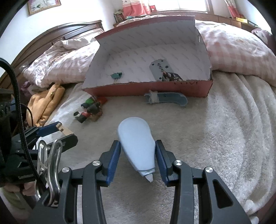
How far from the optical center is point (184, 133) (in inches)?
5.38

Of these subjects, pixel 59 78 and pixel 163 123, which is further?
pixel 59 78

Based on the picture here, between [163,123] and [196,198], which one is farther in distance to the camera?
[163,123]

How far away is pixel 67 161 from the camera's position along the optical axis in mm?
156

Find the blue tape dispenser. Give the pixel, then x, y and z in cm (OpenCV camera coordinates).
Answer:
(137, 141), at (-0.1, 2.8, 11.5)

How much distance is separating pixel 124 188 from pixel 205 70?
0.817 feet

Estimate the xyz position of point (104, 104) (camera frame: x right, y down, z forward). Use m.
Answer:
(-0.075, -0.027, 0.232)

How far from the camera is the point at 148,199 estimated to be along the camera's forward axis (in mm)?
94

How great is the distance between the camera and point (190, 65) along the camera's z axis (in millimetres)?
194

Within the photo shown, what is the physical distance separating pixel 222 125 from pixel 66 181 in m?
0.19

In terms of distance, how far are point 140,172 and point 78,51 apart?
0.59 m

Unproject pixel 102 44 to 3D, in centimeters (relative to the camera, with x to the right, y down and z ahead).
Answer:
(-10.8, -22.0, 25.8)

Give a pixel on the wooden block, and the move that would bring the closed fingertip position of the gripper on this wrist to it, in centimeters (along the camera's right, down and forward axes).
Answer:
(64,132), offset (-11.9, -1.0, 1.1)

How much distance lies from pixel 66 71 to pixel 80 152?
395 millimetres

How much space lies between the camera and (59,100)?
0.36 m

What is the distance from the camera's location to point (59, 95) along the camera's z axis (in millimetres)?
357

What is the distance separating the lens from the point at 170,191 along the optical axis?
3.68 inches

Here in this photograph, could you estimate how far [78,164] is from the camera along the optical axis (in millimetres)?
147
